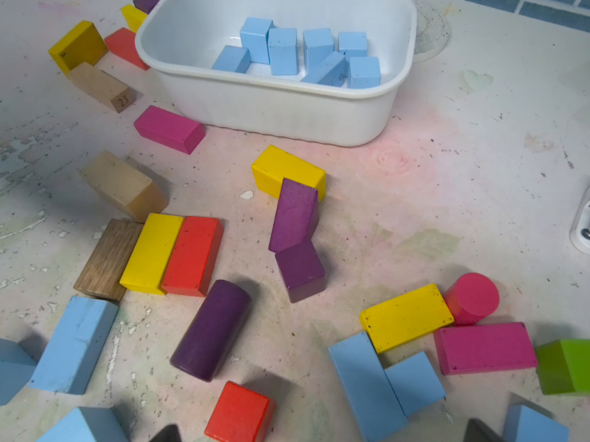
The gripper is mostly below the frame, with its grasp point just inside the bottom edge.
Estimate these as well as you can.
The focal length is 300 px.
Prompt: how far from the yellow block near (409, 316) are the gripper tips right now
Report lengths in centimetres. A rough figure will do.
Response: 13 centimeters

Prompt: To grab the white tub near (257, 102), do I steer left or right?
Response: left

Prompt: How much should the hand move up or down, in its own frame, to line up with the white tub, in centimetres? A rough figure will do.
Response: up: 9 centimeters

Prompt: Hey, is the blue block near (76, 343) within 31 centimeters of your fingertips right now? Write 1 for yes and 0 for no.
Response: 1

Prompt: Suppose you drive the end effector forward by 50 centimeters. Would you still come up short of the white tub? Write 1 for yes and 0 for no.
Response: 0

